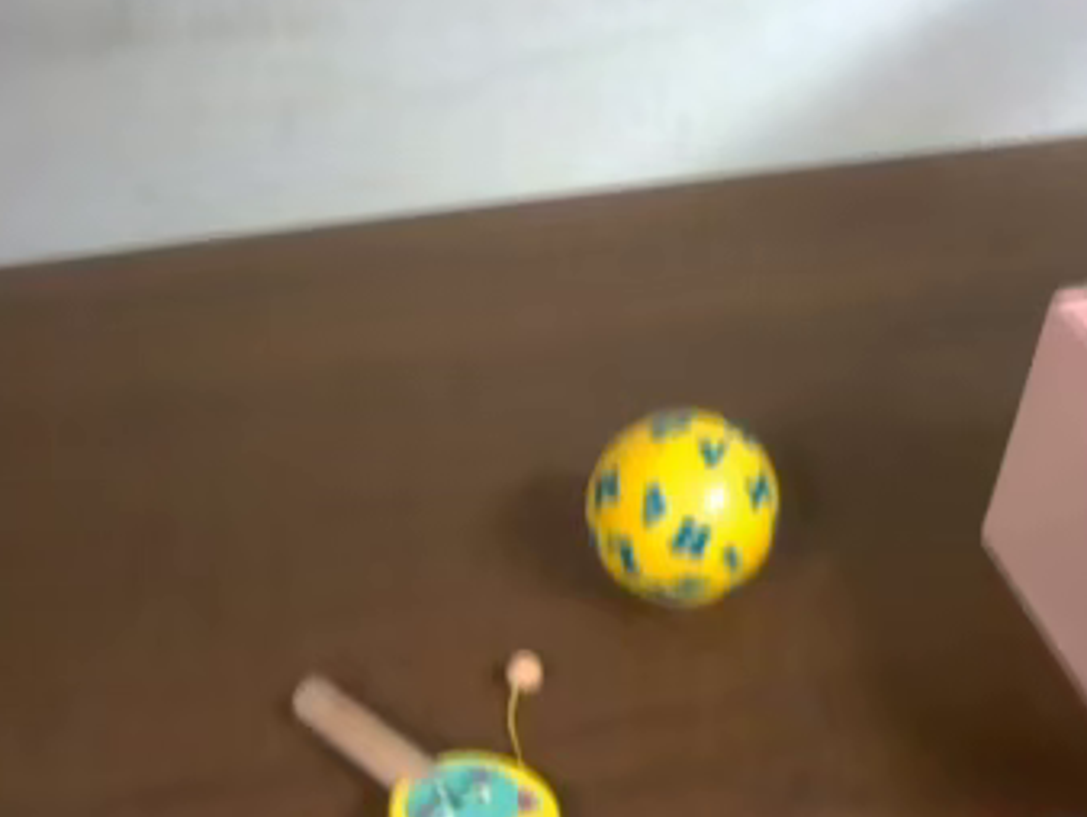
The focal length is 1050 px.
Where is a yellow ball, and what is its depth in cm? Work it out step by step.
Pixel: (686, 496)
Endpoints: (683, 410), (683, 606)
Size in pixels = 606 - 410 = 196 px
True size ≈ 6.6 cm
Depth = focal length · true size / size in pixels = 1050 · 6.6 / 196 = 35.4 cm
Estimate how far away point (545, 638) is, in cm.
36.9
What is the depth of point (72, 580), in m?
0.410
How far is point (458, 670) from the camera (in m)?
0.362
